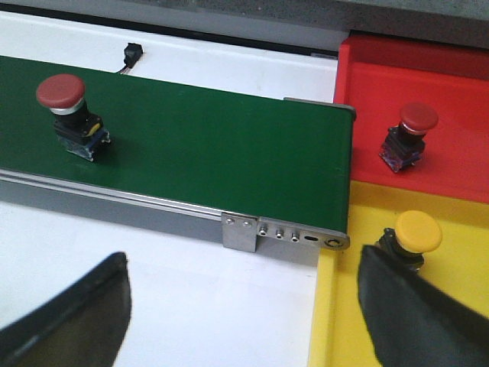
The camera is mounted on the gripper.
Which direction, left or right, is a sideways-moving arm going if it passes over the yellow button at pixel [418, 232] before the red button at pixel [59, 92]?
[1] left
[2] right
1
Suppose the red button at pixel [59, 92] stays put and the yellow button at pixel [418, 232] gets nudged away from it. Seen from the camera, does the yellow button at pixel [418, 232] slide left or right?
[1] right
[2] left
1
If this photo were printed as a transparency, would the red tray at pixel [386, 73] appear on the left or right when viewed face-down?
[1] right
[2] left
2
